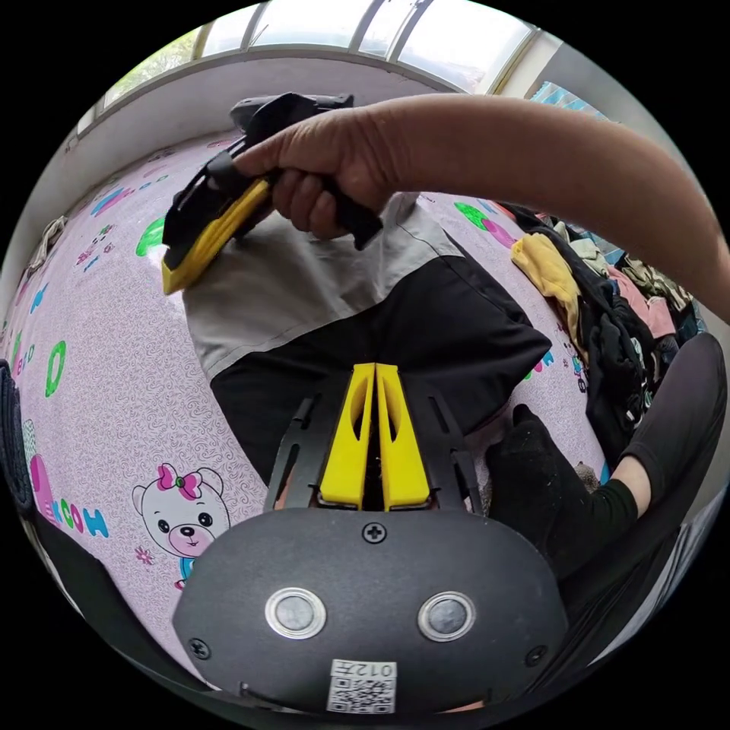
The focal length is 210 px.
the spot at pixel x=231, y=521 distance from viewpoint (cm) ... 15.6
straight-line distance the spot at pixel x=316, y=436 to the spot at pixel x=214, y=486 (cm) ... 18.0
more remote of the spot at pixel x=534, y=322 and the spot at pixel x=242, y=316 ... spot at pixel x=534, y=322
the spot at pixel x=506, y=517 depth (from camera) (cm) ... 16.1
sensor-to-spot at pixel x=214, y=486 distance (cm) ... 16.3
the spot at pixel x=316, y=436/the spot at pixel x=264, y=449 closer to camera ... spot at pixel x=316, y=436
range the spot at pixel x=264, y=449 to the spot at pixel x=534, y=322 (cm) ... 55.3
